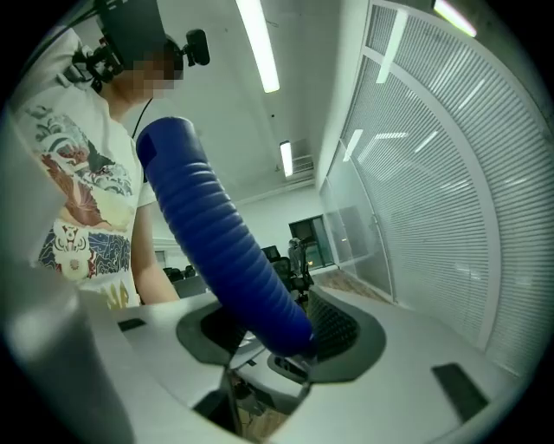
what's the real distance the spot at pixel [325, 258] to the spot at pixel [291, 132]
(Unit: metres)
4.10

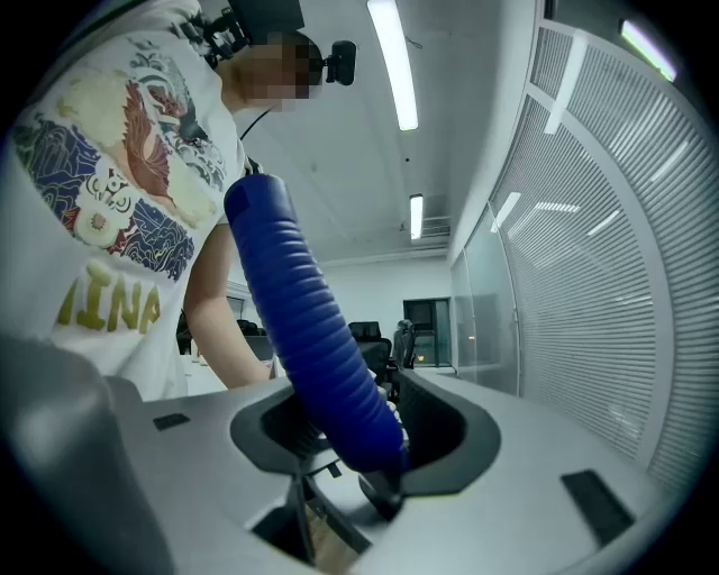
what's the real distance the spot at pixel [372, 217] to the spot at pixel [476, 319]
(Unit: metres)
3.03

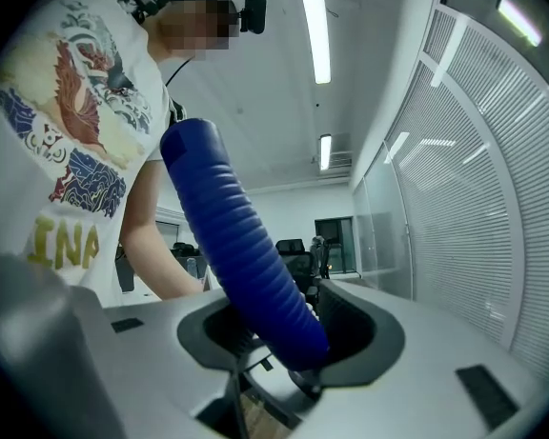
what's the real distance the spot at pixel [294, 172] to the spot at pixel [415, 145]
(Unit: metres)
3.74

